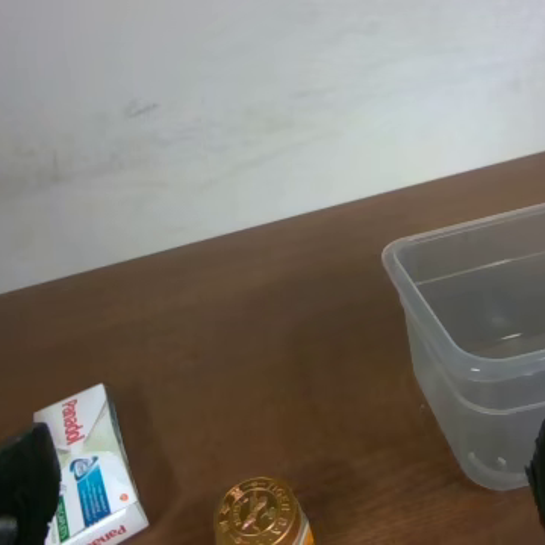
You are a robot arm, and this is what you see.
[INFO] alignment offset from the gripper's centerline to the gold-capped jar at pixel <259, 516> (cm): 1.7 left / 12.1 down
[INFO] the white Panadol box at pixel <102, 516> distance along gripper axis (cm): 10.9
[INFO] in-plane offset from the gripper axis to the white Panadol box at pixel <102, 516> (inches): 4.2 left / 6.4 down
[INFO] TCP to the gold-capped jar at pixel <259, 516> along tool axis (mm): 78
